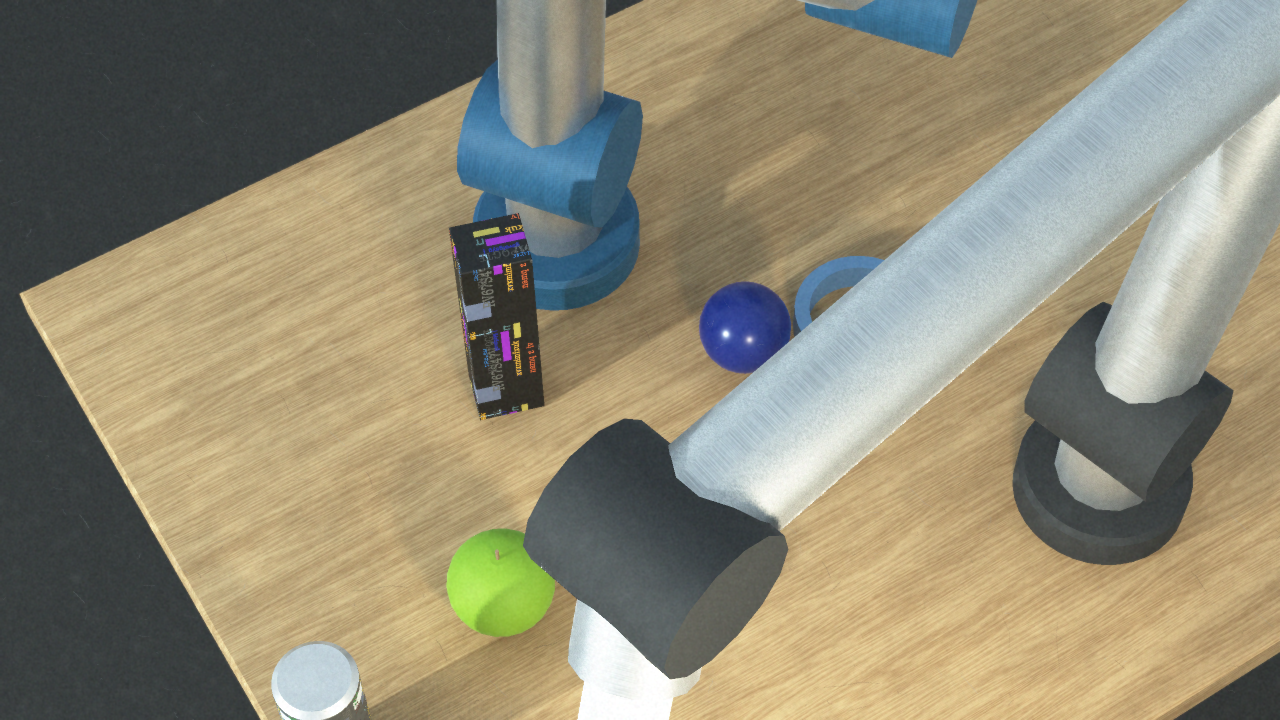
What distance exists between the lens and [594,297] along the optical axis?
63.85 inches

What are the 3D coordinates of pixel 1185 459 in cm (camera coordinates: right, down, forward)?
(36.0, 6.6, 143.7)

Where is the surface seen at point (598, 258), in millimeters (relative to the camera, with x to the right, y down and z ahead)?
(-31, -75, 1611)

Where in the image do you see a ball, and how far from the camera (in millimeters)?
(744, 326), 1545 millimeters

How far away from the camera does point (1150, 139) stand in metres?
1.127

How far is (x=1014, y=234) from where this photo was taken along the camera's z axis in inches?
43.87

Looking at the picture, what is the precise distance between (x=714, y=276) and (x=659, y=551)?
0.601 m

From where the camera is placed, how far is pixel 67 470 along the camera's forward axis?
8.531 ft

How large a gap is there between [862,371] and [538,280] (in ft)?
1.768

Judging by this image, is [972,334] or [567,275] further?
[567,275]

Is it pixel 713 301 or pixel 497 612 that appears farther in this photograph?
pixel 713 301

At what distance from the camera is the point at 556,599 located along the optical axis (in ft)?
4.903

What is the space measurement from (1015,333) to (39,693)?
1.319m

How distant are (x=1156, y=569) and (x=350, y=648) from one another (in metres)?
0.556

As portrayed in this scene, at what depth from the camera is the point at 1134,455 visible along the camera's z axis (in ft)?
4.574

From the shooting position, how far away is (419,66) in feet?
9.672

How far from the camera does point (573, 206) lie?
1.525 meters
